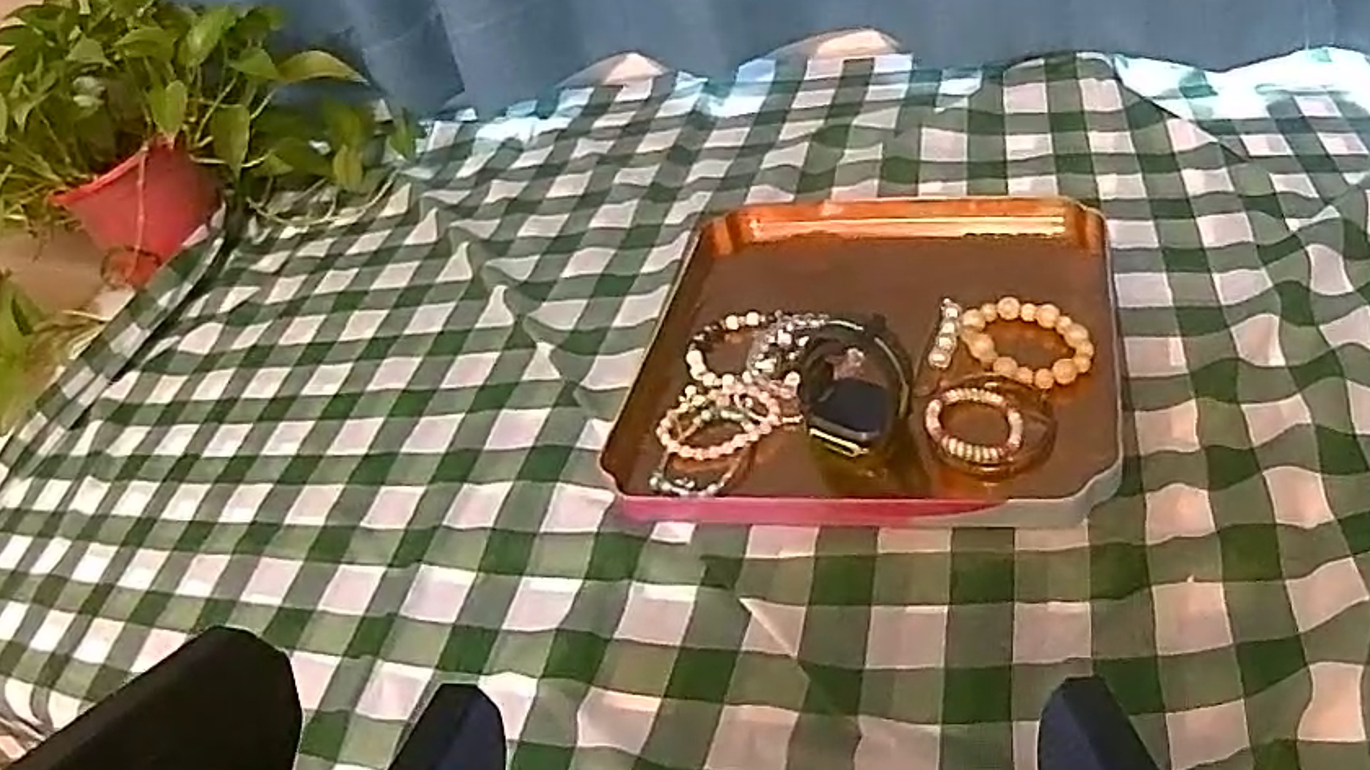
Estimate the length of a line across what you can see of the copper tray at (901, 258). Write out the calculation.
Physical size ≈ 25.5 cm
Edges: (644, 363), (1120, 358)
Size in pixels = √((1120 - 644)² + (363 - 358)²) = 476 px
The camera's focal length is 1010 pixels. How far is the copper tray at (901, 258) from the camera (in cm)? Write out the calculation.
Distance = focal length · physical size / size in pixels = 1010 · 25.5 / 476 = 54.1 cm
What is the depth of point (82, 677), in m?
0.471
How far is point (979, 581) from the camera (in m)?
0.410
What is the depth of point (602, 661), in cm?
42.0
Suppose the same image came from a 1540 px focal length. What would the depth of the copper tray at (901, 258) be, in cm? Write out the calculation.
Distance = focal length · physical size / size in pixels = 1540 · 25.5 / 476 = 82.5 cm
